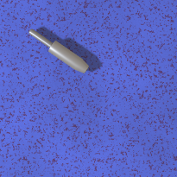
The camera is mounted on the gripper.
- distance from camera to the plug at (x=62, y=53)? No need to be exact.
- 0.30 metres
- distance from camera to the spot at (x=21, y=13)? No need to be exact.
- 0.32 metres
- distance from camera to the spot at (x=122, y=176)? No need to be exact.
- 0.31 metres
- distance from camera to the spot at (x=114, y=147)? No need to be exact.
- 0.31 metres
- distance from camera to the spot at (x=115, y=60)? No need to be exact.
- 0.31 metres
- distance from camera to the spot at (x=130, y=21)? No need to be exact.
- 0.32 metres
